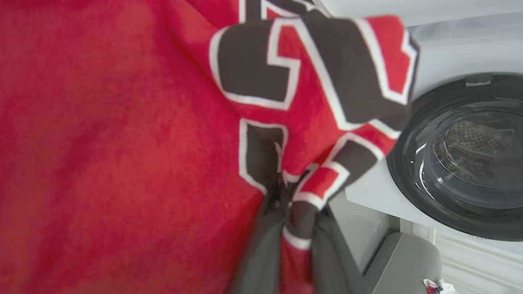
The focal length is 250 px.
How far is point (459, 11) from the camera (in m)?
0.570
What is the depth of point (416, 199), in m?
0.694
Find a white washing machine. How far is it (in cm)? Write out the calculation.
Location: (495, 172)
Edges: (479, 16), (479, 239)
Size in pixels = 239 - 16 = 223 px
True size ~ 55.1 cm
Depth = focal length * true size / size in pixels = 250 * 55.1 / 223 = 61.8 cm
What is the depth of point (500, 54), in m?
0.491
